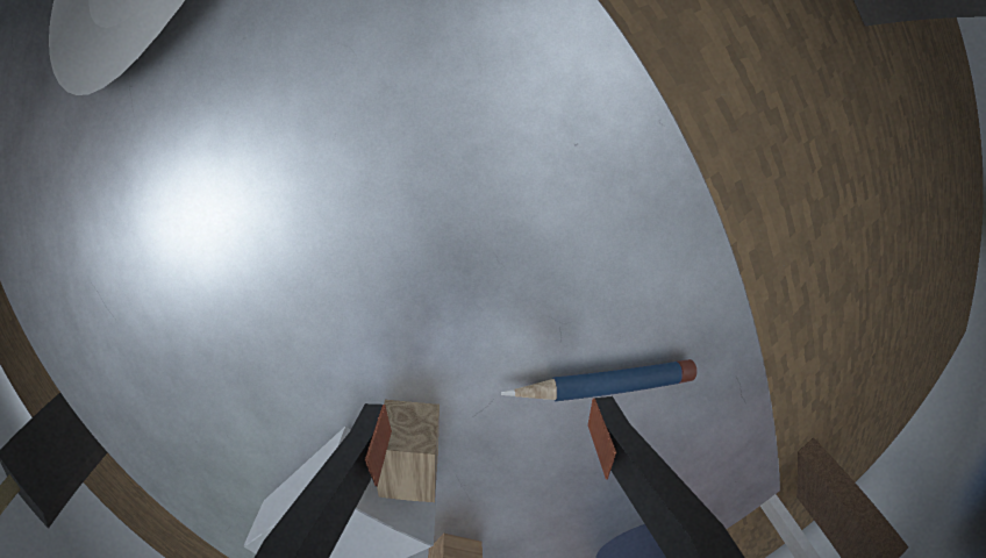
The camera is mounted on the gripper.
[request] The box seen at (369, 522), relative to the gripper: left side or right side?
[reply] Left.
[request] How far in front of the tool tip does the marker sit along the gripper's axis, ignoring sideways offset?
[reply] 2.6 cm.
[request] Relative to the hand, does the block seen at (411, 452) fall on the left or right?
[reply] Left.
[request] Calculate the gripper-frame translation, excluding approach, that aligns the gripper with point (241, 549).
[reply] Left 28.8 cm / down 27.0 cm.
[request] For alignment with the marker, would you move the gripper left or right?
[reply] Right.
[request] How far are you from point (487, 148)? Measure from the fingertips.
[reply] 12.1 cm.
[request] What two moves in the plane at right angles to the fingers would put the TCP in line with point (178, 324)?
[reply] Left 19.8 cm / up 2.7 cm.
